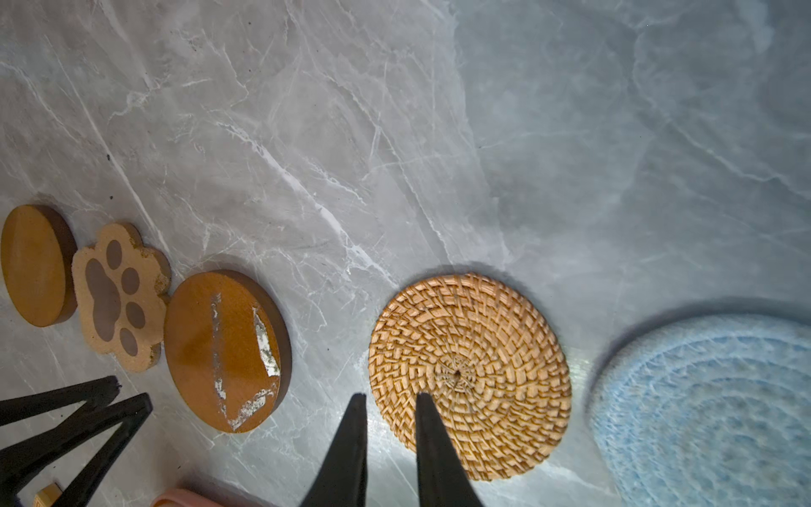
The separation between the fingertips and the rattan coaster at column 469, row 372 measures 72 millimeters.
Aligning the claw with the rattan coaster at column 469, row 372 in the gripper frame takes 41 millimeters right and 38 millimeters down.
